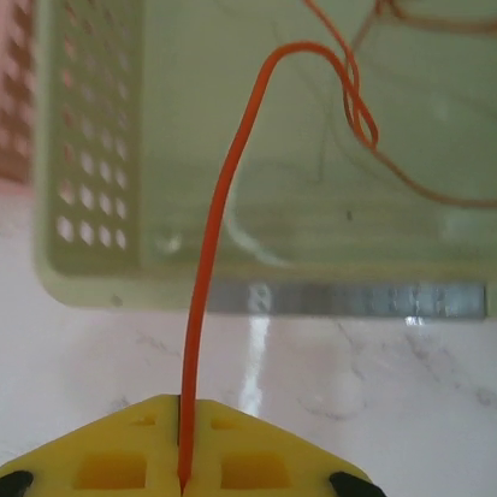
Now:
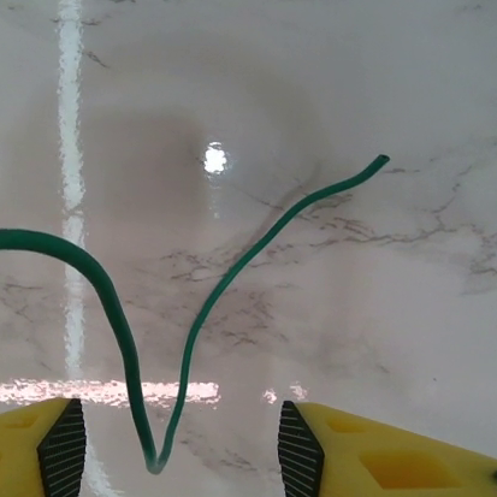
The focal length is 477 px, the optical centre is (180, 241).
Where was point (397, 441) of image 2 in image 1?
on the gripper
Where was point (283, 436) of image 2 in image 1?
on the gripper
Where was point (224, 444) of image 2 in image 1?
out of view
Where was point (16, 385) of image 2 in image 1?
out of view
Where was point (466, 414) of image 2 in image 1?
out of view
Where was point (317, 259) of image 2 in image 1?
out of view
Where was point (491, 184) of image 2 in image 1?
out of view
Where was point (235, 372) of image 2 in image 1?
out of view
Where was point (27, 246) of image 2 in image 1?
out of view
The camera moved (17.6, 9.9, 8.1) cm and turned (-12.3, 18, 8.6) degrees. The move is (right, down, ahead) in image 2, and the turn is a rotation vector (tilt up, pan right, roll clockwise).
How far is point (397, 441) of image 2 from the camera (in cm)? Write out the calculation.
In image 1: it moves with the camera, so can't triangulate
Depth ≈ 7.2 cm
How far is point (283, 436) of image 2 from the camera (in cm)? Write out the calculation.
In image 1: it moves with the camera, so can't triangulate
Depth ≈ 9.1 cm
